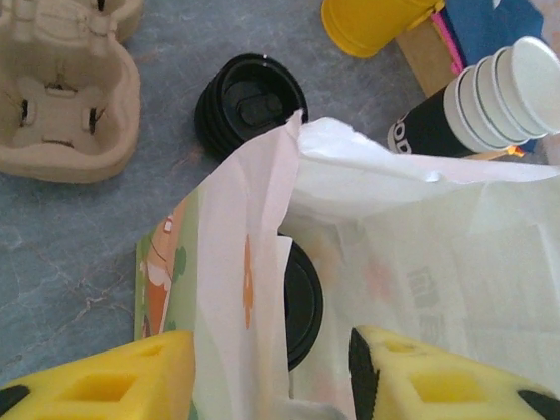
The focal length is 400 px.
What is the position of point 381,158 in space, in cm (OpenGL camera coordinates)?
(2.8, 1.4, -11.2)

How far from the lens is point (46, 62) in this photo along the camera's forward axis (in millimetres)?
269

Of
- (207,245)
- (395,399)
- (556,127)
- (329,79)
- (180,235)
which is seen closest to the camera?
(395,399)

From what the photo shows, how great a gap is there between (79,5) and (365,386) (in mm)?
304

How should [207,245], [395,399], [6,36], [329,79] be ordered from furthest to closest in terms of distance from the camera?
1. [329,79]
2. [6,36]
3. [207,245]
4. [395,399]

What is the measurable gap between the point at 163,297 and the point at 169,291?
23 millimetres

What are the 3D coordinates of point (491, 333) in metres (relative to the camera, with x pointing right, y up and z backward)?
(0.086, -0.050, -0.165)

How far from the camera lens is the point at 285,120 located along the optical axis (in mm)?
356

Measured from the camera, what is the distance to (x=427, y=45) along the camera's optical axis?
0.484 m

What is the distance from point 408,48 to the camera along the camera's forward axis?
0.509 meters

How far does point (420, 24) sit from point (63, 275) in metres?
0.467

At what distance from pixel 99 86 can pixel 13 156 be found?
0.087m

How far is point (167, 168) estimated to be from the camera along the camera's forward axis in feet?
1.130

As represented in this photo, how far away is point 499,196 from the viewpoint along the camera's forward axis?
15.8 centimetres

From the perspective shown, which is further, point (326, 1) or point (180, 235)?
point (326, 1)

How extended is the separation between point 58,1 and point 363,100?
1.067ft

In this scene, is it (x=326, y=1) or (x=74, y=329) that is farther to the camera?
(x=326, y=1)

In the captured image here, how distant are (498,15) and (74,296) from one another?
590 millimetres

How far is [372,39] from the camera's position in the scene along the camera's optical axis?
1.483 ft

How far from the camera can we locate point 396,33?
17.49 inches

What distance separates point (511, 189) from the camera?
154 mm

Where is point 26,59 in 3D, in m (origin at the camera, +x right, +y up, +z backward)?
(-0.174, 0.103, -0.261)

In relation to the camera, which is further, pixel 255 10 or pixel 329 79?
pixel 329 79
